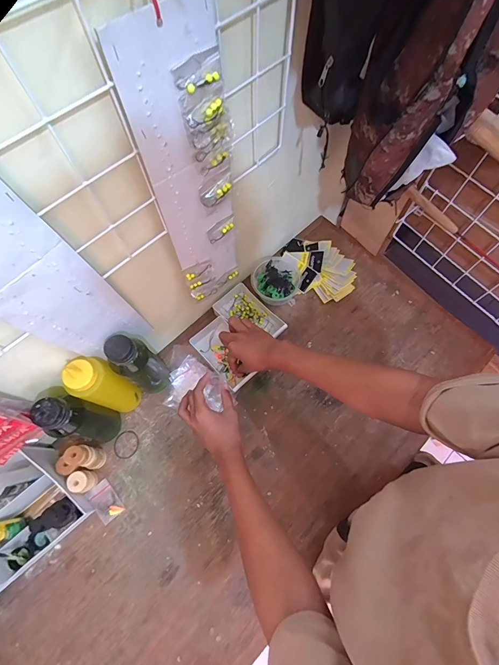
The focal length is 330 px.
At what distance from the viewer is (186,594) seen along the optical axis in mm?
519

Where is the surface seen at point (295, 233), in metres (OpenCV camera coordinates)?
(0.107, -0.221, 0.733)

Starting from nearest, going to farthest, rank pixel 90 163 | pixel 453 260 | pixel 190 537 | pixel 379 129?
pixel 90 163 → pixel 379 129 → pixel 190 537 → pixel 453 260

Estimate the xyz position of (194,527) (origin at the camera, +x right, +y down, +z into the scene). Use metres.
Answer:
(-0.093, 0.339, 0.557)

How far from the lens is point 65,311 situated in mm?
394

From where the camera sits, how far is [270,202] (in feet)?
2.02

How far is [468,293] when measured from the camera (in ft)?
2.29

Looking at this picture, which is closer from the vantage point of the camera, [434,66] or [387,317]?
[434,66]

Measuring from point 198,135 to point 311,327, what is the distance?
43.8 centimetres

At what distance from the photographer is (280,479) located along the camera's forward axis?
0.59m

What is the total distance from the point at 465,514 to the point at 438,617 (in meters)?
0.08

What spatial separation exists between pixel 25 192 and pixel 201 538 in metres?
0.55

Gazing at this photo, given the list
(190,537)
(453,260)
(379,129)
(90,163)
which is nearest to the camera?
(90,163)

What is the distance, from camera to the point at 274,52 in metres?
0.39

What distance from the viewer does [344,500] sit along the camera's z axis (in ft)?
1.89

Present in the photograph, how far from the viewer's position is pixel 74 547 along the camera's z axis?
0.55m

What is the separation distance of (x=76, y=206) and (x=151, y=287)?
0.642ft

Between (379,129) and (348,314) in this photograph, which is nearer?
(379,129)

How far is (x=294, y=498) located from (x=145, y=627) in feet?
0.99

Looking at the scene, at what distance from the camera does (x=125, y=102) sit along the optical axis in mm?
283

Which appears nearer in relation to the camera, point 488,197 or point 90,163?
point 90,163

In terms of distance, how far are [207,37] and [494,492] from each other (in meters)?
0.44

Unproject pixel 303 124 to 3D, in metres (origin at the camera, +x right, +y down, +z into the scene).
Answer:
(0.084, -0.318, 0.509)
